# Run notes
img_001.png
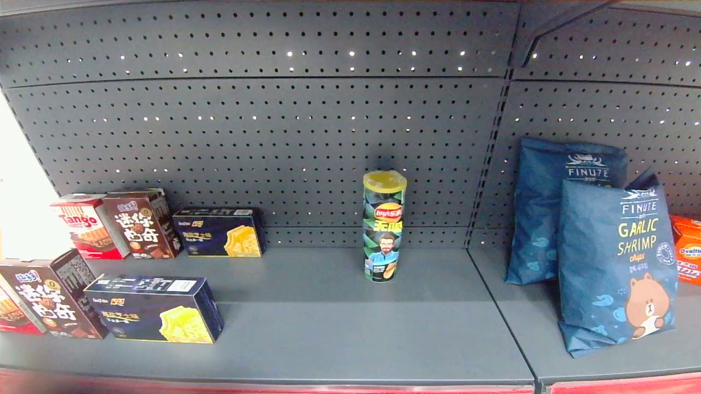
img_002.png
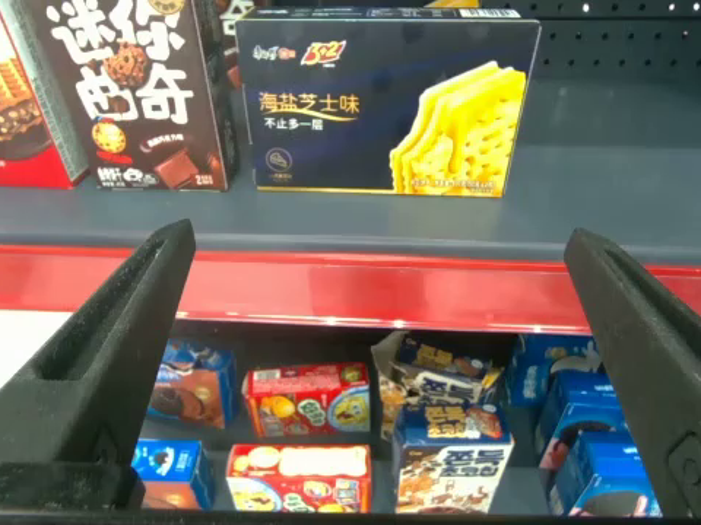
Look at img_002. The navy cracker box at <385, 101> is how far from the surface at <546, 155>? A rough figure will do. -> about 6 in
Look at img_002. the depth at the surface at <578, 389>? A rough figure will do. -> about 20 in
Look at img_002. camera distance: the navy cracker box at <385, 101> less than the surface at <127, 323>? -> no
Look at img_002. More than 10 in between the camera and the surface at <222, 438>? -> yes
